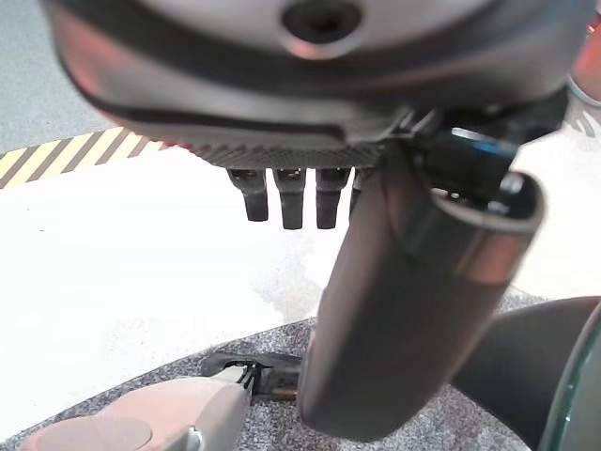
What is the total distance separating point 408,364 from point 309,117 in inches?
2.80

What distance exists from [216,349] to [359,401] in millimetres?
493

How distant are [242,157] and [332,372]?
74 mm

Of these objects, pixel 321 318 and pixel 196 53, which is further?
pixel 321 318

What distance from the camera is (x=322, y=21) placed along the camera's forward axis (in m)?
0.042

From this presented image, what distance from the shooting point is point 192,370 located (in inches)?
19.94

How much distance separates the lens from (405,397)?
9.1 cm

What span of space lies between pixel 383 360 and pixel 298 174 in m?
0.087

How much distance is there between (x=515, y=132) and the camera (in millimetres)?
53

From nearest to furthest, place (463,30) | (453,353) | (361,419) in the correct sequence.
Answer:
1. (463,30)
2. (453,353)
3. (361,419)

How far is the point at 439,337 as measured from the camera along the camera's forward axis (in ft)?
0.242

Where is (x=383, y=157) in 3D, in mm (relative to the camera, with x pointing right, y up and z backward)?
(17, 19, -67)

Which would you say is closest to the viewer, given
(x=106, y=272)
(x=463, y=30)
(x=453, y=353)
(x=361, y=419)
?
(x=463, y=30)

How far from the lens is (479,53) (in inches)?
1.71

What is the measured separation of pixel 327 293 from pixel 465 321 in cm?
4.7

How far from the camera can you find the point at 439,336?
0.073 meters

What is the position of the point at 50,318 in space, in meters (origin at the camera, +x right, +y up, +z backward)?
(-0.462, -0.140, -0.499)

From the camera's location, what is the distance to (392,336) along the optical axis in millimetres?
78

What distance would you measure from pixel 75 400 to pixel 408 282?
0.627 m

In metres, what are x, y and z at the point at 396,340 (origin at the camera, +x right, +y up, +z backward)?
(0.023, -0.028, -0.078)

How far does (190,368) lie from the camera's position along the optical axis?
1.665ft

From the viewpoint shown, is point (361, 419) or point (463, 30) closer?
point (463, 30)

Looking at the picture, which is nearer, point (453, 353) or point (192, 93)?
point (192, 93)
